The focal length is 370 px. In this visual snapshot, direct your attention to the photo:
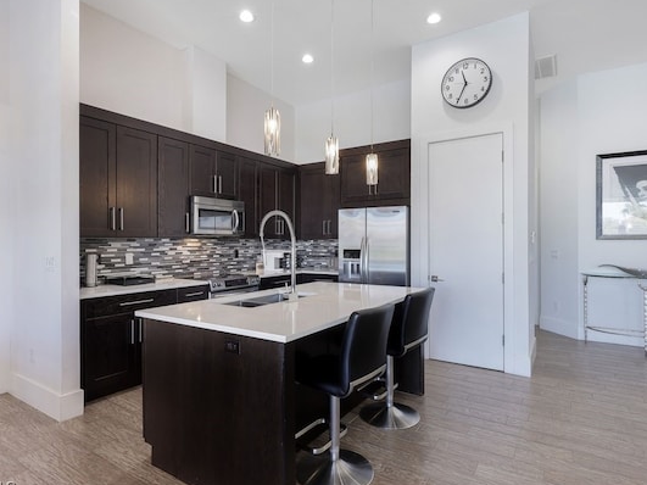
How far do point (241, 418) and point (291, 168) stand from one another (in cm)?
421

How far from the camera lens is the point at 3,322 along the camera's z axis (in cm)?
329

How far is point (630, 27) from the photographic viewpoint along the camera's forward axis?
3.87 m

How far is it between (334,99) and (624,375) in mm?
5120

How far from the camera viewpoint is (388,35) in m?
4.10

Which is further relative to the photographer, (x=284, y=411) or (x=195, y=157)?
(x=195, y=157)

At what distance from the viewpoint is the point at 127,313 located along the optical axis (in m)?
3.21

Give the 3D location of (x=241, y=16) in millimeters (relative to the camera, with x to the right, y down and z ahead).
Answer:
(-834, -2305, 3778)

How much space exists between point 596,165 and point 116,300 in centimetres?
583

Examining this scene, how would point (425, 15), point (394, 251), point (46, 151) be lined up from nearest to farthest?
point (46, 151)
point (425, 15)
point (394, 251)

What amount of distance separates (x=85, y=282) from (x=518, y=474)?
3669mm

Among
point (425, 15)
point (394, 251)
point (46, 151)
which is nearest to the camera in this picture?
point (46, 151)

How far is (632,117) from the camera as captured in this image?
15.4ft

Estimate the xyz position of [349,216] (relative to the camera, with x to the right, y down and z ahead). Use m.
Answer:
(0.33, -0.34, 4.79)

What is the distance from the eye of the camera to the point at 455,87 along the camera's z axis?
402cm

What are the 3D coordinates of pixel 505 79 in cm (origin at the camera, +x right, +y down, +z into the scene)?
(184, -165, 377)

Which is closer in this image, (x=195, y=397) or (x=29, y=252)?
(x=195, y=397)

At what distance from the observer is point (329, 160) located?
2.83m

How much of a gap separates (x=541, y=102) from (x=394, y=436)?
17.1 feet

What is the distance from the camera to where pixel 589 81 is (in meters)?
4.93

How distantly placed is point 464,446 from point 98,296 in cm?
292

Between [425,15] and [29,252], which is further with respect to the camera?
[425,15]

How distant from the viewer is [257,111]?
5.69 m
